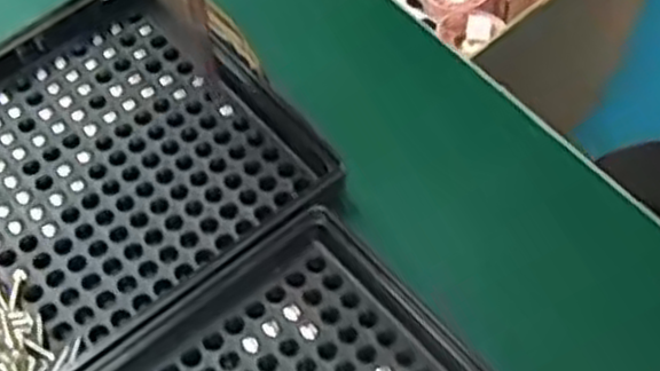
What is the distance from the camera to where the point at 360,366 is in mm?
182

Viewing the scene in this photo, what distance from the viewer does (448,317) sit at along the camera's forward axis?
0.247 meters

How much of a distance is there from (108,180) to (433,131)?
0.101 m

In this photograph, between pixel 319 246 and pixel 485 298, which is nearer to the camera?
pixel 319 246

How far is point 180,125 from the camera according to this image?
0.703 feet

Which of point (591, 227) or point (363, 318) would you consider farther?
point (591, 227)

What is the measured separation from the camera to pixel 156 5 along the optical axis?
23.6 centimetres

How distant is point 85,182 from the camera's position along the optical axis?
20.5 centimetres

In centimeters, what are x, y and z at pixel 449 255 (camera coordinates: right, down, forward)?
(3.5, 2.1, 25.3)

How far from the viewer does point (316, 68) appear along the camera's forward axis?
0.256 metres

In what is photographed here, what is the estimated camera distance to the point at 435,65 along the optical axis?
25.7 centimetres

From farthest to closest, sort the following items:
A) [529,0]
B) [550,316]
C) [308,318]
[529,0] > [550,316] > [308,318]

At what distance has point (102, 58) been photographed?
22.6 centimetres

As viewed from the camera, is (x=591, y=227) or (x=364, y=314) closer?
(x=364, y=314)

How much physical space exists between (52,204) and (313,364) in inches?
2.94

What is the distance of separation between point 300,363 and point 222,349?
1.7cm

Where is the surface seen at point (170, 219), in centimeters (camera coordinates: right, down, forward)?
(-3.8, 0.8, 19.9)

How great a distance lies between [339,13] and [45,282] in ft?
0.386

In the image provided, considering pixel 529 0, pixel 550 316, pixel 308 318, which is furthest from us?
pixel 529 0

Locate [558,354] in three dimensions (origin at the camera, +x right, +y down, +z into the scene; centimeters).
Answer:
(6.2, 4.6, 23.3)

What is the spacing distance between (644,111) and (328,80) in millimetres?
921

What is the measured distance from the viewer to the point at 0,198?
20.2 cm

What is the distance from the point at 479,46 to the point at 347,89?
0.523m
